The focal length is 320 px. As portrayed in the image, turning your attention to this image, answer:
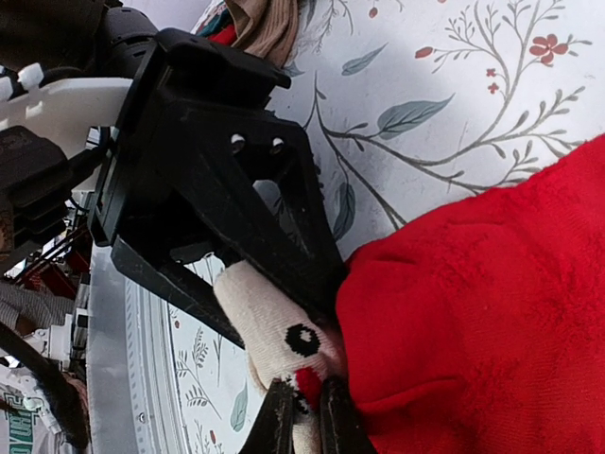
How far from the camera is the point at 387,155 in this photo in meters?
0.113

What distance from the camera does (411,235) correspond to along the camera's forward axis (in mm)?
84

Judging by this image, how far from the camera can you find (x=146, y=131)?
0.090 metres

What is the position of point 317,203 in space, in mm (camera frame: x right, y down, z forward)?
(5, -7, 116)

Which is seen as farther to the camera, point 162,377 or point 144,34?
point 162,377

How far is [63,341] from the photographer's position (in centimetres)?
74.0

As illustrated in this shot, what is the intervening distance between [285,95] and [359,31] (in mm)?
57

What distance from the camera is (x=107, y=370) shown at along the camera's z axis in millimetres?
368

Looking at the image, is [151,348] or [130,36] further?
[151,348]

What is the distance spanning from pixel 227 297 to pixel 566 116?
11.2 centimetres

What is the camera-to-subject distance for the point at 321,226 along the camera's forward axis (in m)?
0.112

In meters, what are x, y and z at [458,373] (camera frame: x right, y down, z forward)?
(0.037, 0.036, 0.066)

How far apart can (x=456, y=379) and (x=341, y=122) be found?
10.9 cm

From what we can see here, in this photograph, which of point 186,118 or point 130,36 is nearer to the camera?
point 186,118

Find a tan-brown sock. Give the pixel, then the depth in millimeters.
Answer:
[269,28], 198 millimeters

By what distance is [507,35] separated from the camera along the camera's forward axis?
0.083 m

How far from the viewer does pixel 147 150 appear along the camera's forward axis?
9.1 centimetres

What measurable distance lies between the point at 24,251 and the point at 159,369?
182mm
